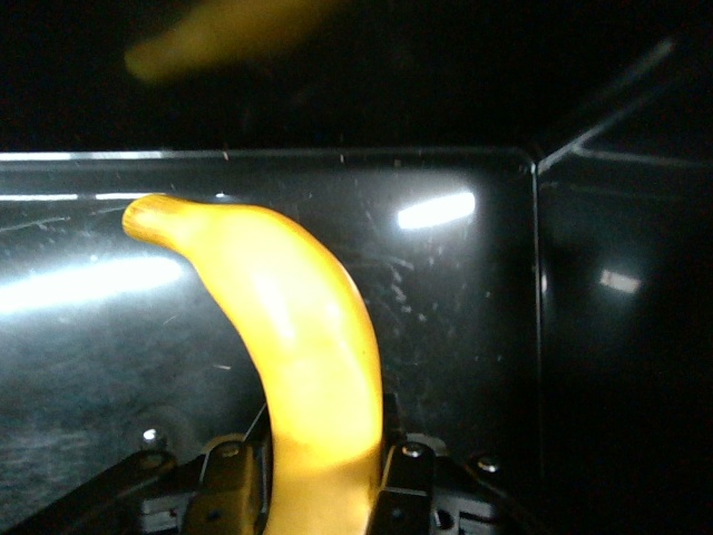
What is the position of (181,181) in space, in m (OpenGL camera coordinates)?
(-0.067, 0.034, -0.161)

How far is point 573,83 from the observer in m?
0.126

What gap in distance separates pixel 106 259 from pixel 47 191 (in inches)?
1.31

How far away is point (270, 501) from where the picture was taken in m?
0.125

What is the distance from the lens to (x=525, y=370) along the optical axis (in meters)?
0.168

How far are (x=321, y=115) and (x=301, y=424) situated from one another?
9.6 centimetres

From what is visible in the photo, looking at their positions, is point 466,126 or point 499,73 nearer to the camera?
point 499,73

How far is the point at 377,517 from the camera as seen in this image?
3.40 inches

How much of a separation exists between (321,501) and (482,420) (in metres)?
0.074

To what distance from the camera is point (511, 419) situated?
0.167 meters

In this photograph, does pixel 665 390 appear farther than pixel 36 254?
No

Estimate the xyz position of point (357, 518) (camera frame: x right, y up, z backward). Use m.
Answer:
(-0.001, -0.071, -0.123)

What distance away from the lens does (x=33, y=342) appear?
6.23 inches

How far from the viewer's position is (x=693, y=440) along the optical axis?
0.386 ft

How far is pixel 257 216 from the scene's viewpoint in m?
0.136

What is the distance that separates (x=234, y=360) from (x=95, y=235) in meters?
0.070

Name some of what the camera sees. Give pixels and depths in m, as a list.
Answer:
- banana (300, 334): 0.124 m
- box wall (535, 280): 0.168 m

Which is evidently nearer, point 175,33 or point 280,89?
point 175,33
